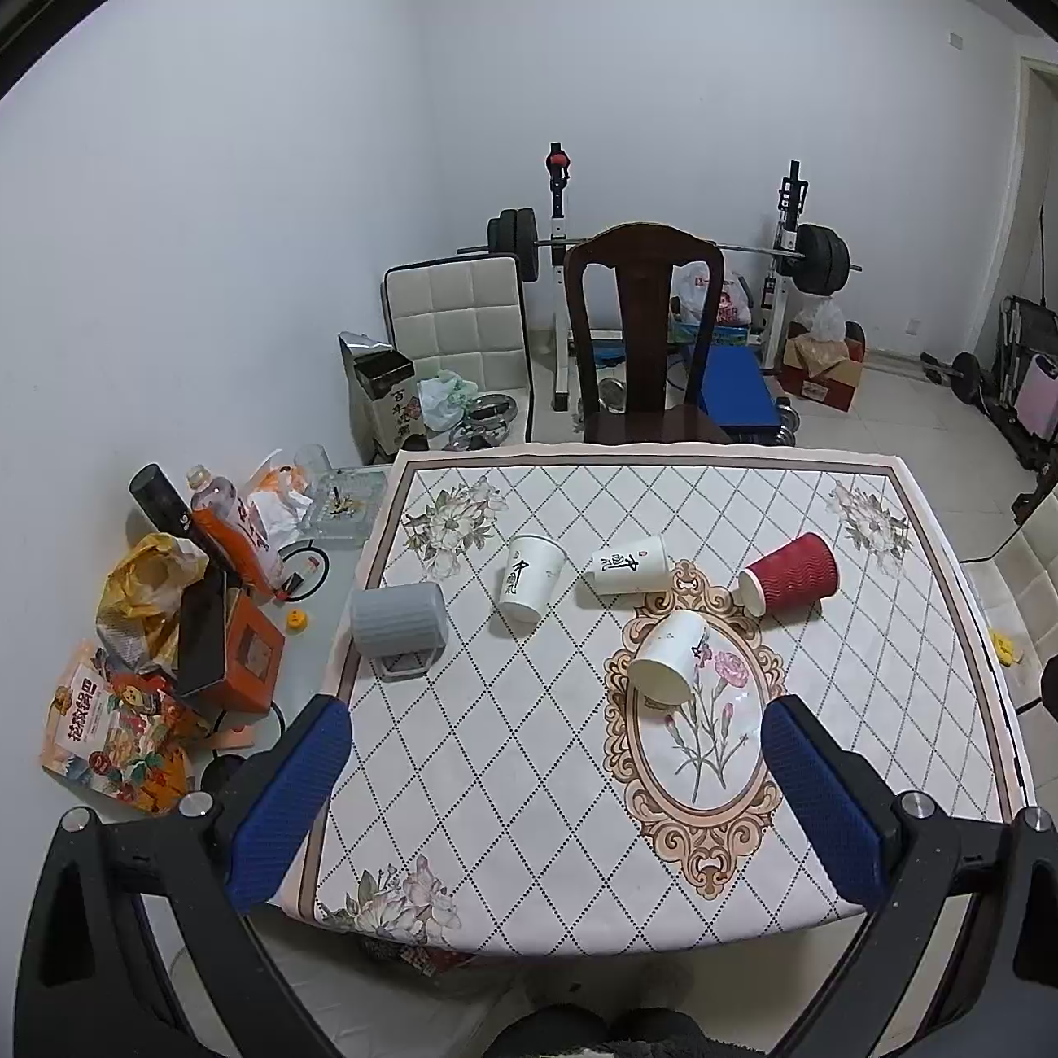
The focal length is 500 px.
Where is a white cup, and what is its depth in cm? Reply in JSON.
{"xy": [668, 657], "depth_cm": 49.3}
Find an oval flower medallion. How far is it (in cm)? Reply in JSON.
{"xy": [701, 733], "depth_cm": 50.7}
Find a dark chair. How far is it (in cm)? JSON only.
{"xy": [644, 326], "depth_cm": 123.0}
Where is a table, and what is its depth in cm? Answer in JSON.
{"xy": [518, 815], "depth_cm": 46.5}
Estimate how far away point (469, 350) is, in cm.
140.2
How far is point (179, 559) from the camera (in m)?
0.502
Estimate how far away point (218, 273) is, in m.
0.607
